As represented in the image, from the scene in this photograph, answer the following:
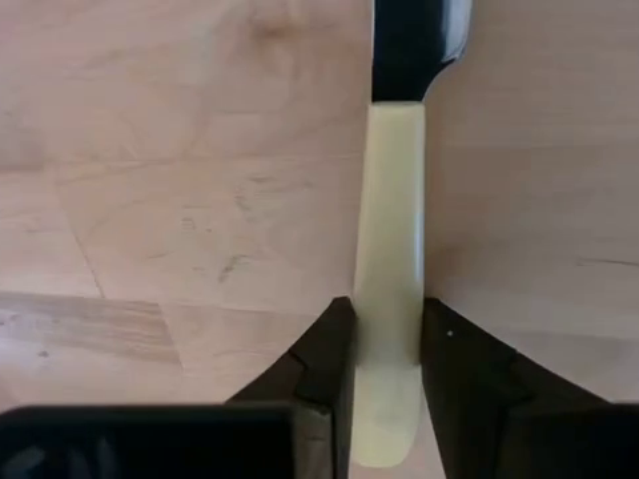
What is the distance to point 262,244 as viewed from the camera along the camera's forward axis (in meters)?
0.11

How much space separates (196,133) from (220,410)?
0.270 feet

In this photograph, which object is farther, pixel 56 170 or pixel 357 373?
pixel 56 170

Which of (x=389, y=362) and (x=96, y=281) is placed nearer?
(x=389, y=362)

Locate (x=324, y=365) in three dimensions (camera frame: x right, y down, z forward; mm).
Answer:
(1, 20, 69)

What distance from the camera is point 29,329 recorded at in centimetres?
17.4

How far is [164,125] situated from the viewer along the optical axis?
106 millimetres

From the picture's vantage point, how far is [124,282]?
0.462 feet

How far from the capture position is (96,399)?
185 millimetres

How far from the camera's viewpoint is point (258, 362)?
139 millimetres

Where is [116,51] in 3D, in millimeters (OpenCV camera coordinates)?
(-46, -43, 100)

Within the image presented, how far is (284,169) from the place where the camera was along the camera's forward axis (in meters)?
0.10

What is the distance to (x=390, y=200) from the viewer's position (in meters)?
0.09

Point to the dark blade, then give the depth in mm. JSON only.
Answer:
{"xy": [413, 39], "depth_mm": 77}

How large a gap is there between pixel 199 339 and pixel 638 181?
0.13m

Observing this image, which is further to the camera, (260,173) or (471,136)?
(260,173)

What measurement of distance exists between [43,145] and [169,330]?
0.219 feet

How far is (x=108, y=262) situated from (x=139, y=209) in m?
0.03
